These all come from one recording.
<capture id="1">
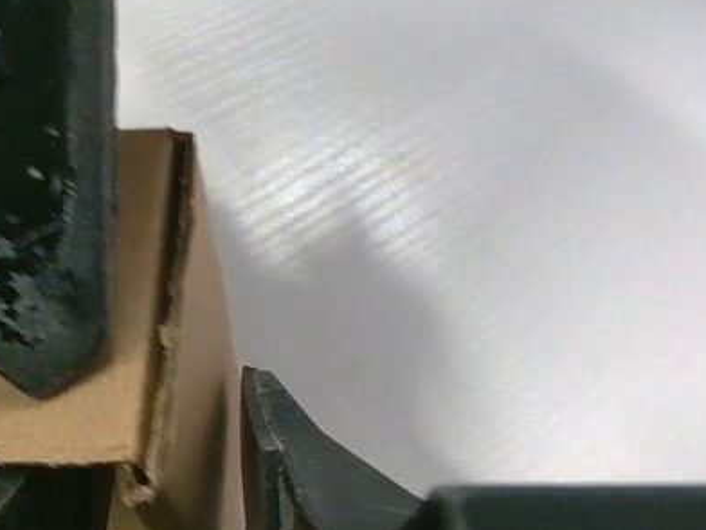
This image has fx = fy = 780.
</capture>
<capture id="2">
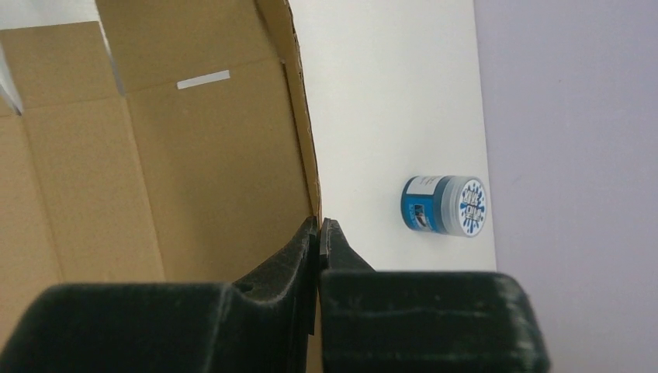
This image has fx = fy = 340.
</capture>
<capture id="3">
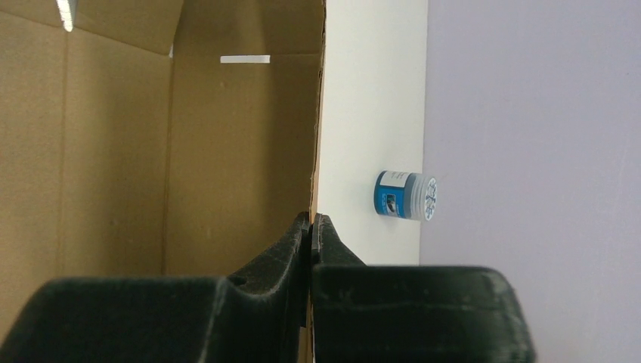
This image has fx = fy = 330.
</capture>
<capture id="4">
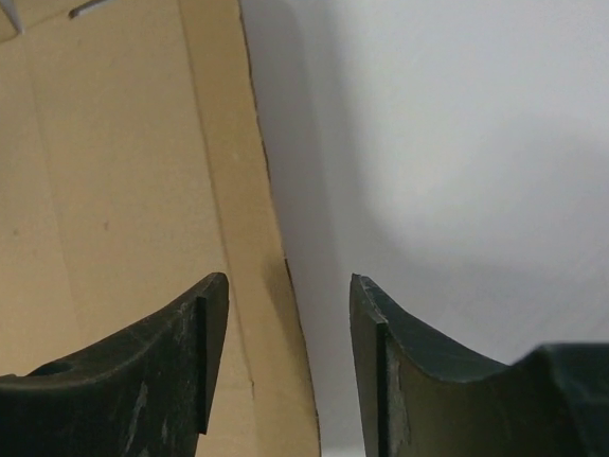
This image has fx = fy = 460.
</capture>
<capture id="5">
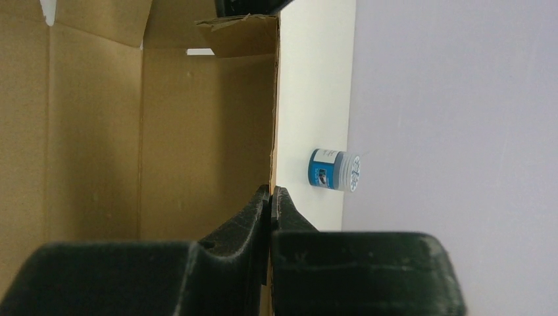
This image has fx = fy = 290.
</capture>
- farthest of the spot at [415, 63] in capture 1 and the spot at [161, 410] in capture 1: The spot at [415, 63] in capture 1.
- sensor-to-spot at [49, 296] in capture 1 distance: 82 mm.
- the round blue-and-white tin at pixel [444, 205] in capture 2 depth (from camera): 335 mm.
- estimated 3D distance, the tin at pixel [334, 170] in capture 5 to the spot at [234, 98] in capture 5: 284 mm.
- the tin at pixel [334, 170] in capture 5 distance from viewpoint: 443 mm.
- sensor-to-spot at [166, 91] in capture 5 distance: 198 mm.
